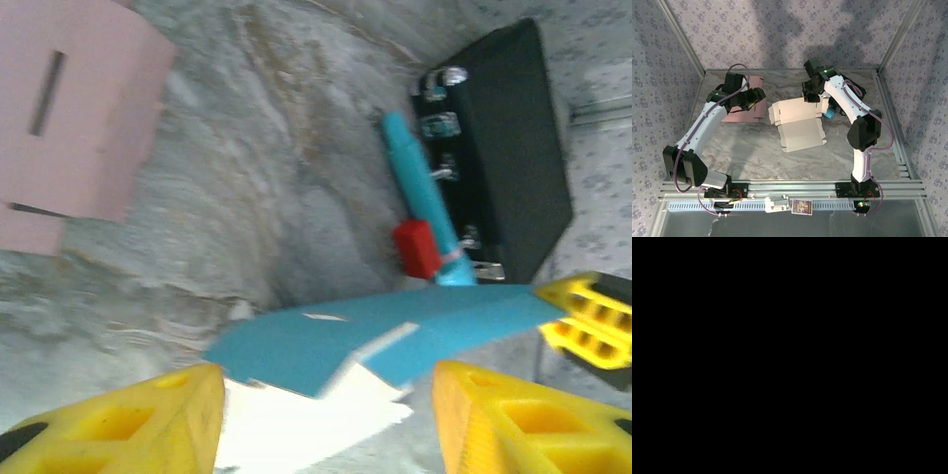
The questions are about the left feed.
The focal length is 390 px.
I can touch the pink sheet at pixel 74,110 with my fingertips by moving fifteen centimetres left, four centimetres up and sixteen centimetres forward.
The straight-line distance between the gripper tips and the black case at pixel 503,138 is forty-three centimetres.
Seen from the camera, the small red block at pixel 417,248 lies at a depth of forty-one centimetres.
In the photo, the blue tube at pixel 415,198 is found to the right of the gripper.
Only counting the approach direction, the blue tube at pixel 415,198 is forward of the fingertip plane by thirty-three centimetres.
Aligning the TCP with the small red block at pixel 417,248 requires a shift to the right.
